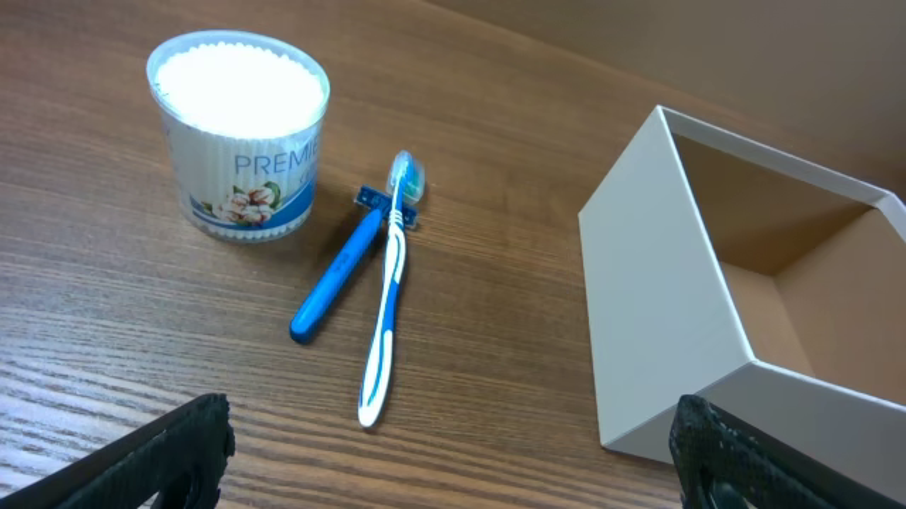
Left or right: which way does the blue-and-white toothbrush @ (x=406, y=174) travel to reach the round white-lidded jar @ (x=241, y=89) in this shot? -> left
To sit in the horizontal centre of the image, should the container @ (x=247, y=177) move right or left? -> right
moving the gripper 39 cm forward: do the fingertips end up past the round white-lidded jar @ (x=241, y=89)? (Y/N) -> Y
The container @ (x=247, y=177) stays where it is. Does the round white-lidded jar @ (x=241, y=89) need to move up or down in the image to get there? -> down
Would 10 cm of travel straight ahead put the fingertips further forward than the container @ (x=247, y=177)? (Y/N) -> N
Assuming the blue-and-white toothbrush @ (x=406, y=174) stays put, should the round white-lidded jar @ (x=241, y=89) be carried down or up in the picture to reach it? -> down
